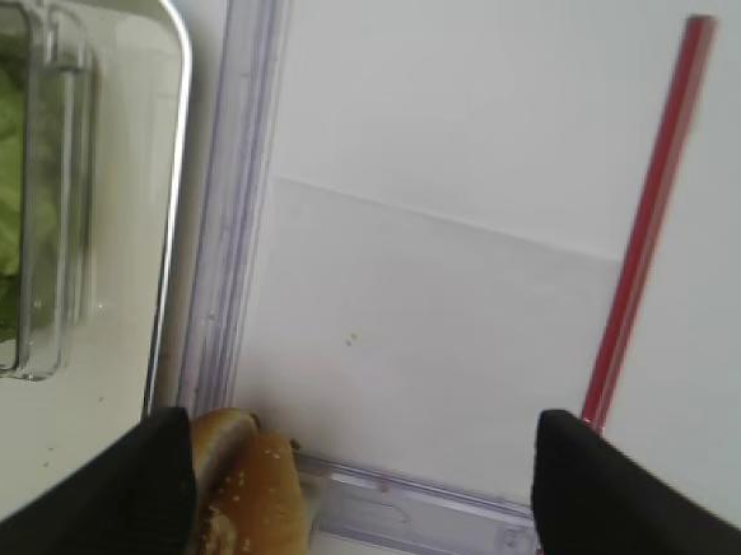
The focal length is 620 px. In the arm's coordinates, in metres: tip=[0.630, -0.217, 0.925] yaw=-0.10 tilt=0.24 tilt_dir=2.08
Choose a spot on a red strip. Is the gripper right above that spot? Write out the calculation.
Red strip: at (699, 28)
Spot straight below the gripper: (411, 302)
Gap right in the image ≈ 0.106 m
Gap up in the image ≈ 0.109 m
Image right, in the arm's axes = (cos(yaw), sin(yaw)) = (cos(-0.10), sin(-0.10)) = (0.995, -0.100)
Image up, in the arm's axes = (-sin(yaw), cos(yaw)) = (0.100, 0.995)
Move = gap right · image right + gap up · image up = 0.106 · (0.995, -0.100) + 0.109 · (0.100, 0.995) = (0.116, 0.098) m
Target = tip + move = (0.630, -0.217) + (0.116, 0.098) = (0.746, -0.119) m
Distance to move = √(0.116² + 0.098²) = 0.152 m
Lined up (within 0.02 m)? 0.152 ≥ 0.02, so no
